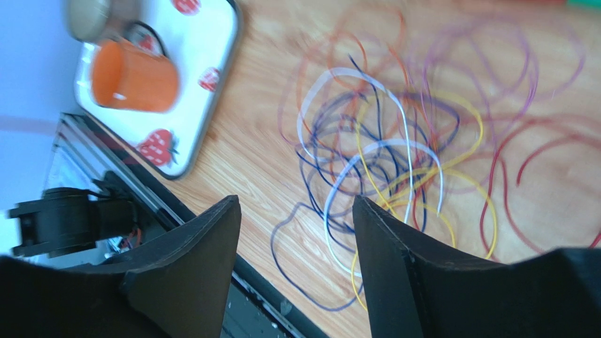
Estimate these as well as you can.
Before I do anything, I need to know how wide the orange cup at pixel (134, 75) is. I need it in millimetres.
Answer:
81 millimetres
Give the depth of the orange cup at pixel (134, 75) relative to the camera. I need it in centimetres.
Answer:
38.1 centimetres
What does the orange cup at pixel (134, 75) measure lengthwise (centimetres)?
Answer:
11.4 centimetres
